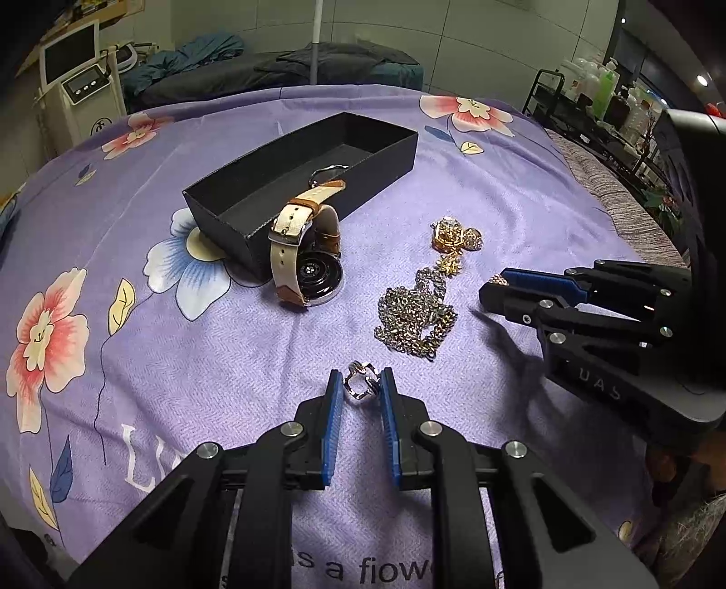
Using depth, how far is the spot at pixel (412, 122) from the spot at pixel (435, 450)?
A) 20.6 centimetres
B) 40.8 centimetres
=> B
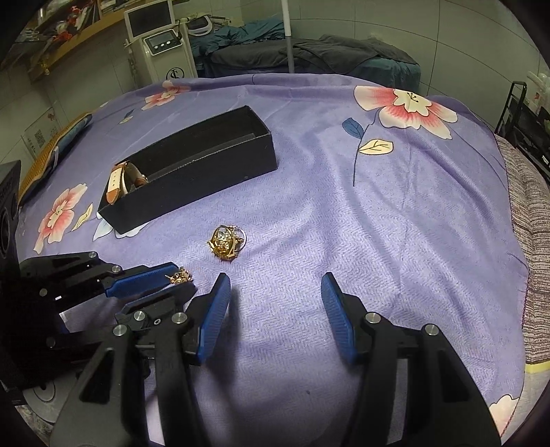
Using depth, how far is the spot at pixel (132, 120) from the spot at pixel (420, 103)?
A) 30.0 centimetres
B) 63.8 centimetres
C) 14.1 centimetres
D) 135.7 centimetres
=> B
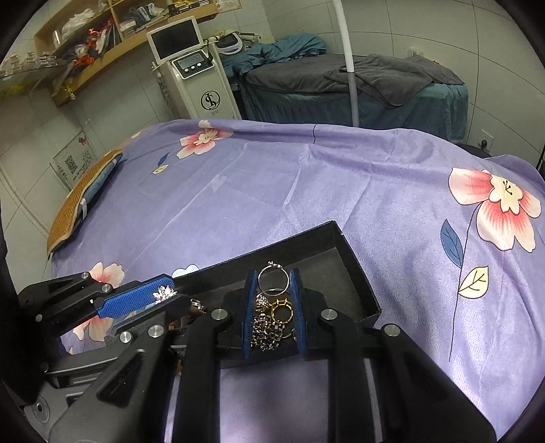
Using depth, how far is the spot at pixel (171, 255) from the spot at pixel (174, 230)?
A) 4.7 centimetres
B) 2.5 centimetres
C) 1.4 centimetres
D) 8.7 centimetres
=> A
